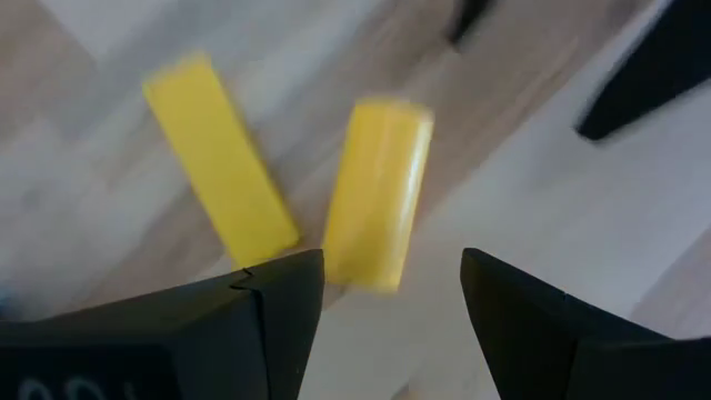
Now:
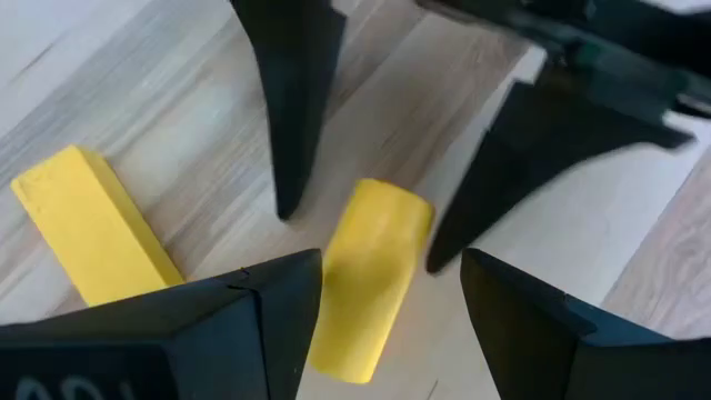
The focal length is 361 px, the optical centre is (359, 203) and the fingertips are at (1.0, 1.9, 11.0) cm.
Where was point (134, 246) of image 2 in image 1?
[249, 156]
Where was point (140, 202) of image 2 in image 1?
[250, 118]
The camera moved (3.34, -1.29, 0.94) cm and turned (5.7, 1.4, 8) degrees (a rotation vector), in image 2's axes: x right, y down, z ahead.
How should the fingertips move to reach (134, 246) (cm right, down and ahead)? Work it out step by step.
Same point in image 1: (249, 156)
Lens distortion: small
Without the rotation = (249, 156) rotated by (-5.7, -1.4, -8) degrees = (237, 208)
Shift in x = 237 − 134 = 103 px
Pixels from centre = 237 − 359 = -122 px
Depth = (focal length × move right − pixels from centre × move ahead) ÷ shift = (361 × 3.34 − (-122) × 0.94) ÷ 103 = (1205.74 − (-114.68)) ÷ 103 = 1320.42 ÷ 103 = 12.8 cm
Right of the camera = (x − centre x) × depth ÷ focal length = (134 − 359) × 12.8 ÷ 361 = -8.0 cm
Down from the camera = (y − centre y) × depth ÷ focal length = (246 − 203) × 12.8 ÷ 361 = 1.5 cm
From the fingertips = (right, down, depth) − fingertips = (-8.0, 1.5, 12.8) − (1.0, 1.9, 11.0) = (-9.0, -0.4, 1.8) cm
Between the fingers? no
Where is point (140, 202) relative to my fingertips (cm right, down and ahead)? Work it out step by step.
Same point in image 1: (250, 118)
Lens distortion: small
Without the rotation = (250, 118) rotated by (-5.7, -1.4, -8) degrees = (234, 171)
Shift in x = 234 − 140 = 94 px
Pixels from centre = 234 − 359 = -125 px
Depth = (focal length × move right − pixels from centre × move ahead) ÷ shift = (361 × 3.34 − (-125) × 0.94) ÷ 94 = (1205.74 − (-117.5)) ÷ 94 = 1323.24 ÷ 94 = 14.1 cm
Right of the camera = (x − centre x) × depth ÷ focal length = (140 − 359) × 14.1 ÷ 361 = -8.6 cm
Down from the camera = (y − centre y) × depth ÷ focal length = (202 − 203) × 14.1 ÷ 361 = 0.0 cm
From the fingertips = (right, down, depth) − fingertips = (-8.6, 0.0, 14.1) − (1.0, 1.9, 11.0) = (-9.6, -1.9, 3.1) cm
Between the fingers? no
